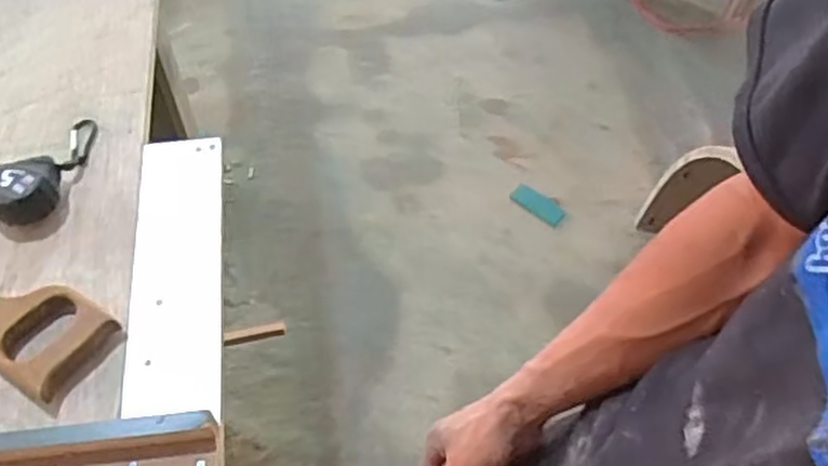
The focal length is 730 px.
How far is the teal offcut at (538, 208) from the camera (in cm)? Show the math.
Edges: (513, 189), (564, 220)
True size: about 13.7 cm
Apparent size = sqrt((564 - 513)^2 + (220 - 189)^2) = 60 px
Distance = focal length * true size / apparent size = 730 * 13.7 / 60 = 166.7 cm
